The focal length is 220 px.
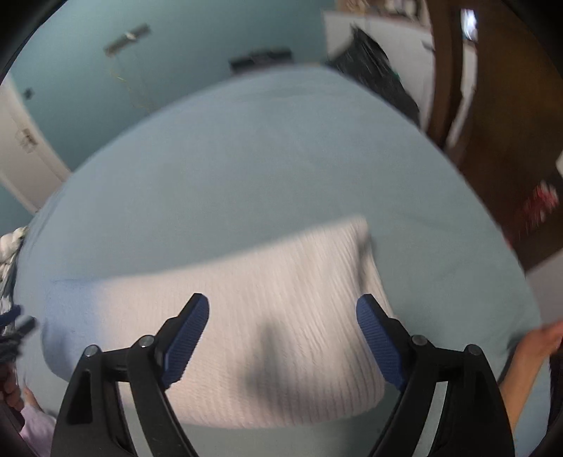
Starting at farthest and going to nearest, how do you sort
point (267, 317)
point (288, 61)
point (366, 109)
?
point (288, 61), point (366, 109), point (267, 317)

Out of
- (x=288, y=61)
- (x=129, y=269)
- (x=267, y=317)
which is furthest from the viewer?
(x=288, y=61)

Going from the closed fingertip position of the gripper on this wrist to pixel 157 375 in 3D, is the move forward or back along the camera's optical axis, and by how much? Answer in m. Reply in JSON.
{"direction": "back", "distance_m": 0.076}

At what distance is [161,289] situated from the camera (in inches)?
8.18

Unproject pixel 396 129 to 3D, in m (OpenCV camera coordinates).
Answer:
(0.186, -0.176, 0.284)

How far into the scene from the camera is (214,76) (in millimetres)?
1228

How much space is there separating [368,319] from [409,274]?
0.363 ft

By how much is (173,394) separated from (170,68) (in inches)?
70.89

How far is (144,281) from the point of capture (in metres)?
0.217

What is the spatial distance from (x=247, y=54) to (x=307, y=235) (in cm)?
163.7

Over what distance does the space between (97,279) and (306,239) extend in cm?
30.6

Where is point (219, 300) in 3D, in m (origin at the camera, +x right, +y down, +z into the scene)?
(-0.056, 0.057, 0.186)

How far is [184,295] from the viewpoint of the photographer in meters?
0.200

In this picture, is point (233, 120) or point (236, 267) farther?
point (233, 120)

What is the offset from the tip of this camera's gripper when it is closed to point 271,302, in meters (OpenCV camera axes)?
(-0.009, 0.017, 0.045)

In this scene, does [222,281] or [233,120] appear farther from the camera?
[233,120]

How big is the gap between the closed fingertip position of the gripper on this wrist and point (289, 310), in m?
0.043

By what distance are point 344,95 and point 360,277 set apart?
0.385m

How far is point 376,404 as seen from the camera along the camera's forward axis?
0.396 ft

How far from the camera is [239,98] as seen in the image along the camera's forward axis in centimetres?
42.6

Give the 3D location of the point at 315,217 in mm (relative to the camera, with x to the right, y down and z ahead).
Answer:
(35, -21, 216)

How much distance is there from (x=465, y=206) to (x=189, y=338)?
305 millimetres

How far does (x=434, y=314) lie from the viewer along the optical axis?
5.96 inches

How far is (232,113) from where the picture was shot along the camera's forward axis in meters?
0.382

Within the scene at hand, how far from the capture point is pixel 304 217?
0.219 metres

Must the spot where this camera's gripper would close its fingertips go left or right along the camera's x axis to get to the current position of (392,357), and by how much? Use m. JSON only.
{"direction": "right", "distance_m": 0.042}

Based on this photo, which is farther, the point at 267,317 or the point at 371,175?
the point at 371,175
